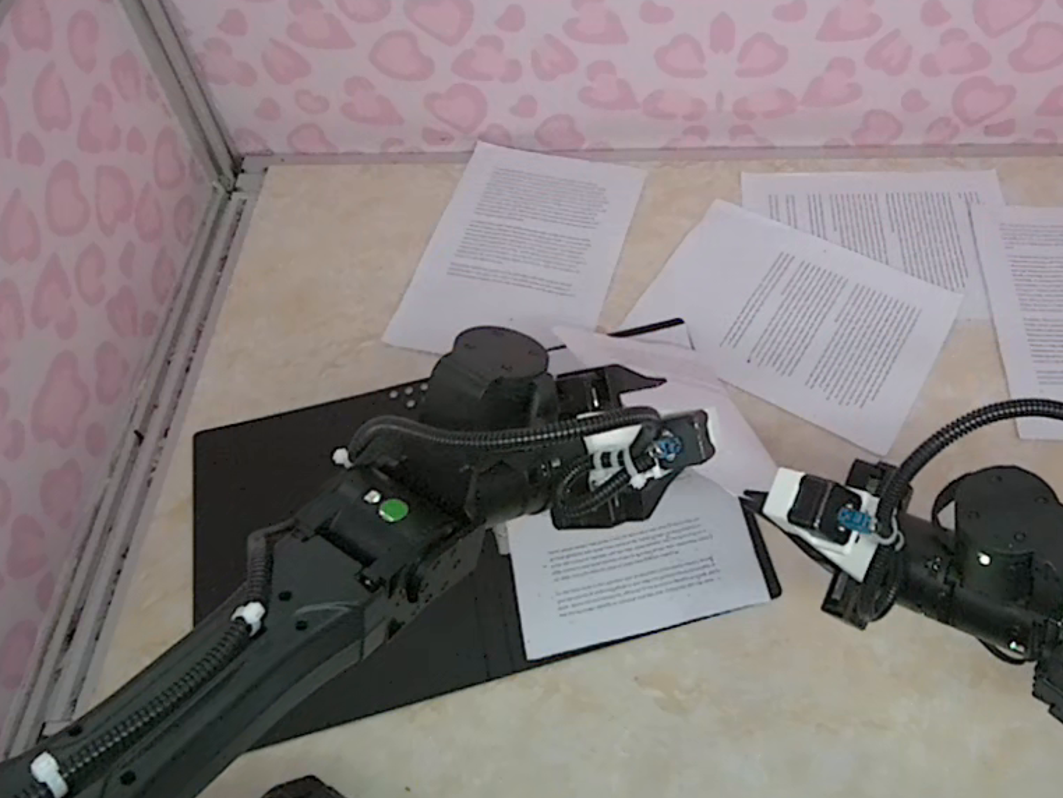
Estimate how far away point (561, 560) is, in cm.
91.5
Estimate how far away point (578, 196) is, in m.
1.199
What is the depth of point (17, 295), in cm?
90.9
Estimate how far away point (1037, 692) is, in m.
0.607
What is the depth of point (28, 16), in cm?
92.4
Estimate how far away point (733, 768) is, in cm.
81.6
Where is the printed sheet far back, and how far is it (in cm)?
(950, 218), 117.5 cm
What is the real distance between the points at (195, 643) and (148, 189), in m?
0.766
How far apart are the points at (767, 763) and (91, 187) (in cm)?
81.8
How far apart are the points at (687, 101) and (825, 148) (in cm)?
18.2
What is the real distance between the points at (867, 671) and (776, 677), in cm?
7.5
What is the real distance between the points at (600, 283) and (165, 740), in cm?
70.2
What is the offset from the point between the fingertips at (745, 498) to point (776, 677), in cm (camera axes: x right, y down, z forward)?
3.4, 17.7, 12.5
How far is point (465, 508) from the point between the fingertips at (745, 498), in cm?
22.1
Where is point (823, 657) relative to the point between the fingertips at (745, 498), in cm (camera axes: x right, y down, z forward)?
7.4, 16.4, 13.2
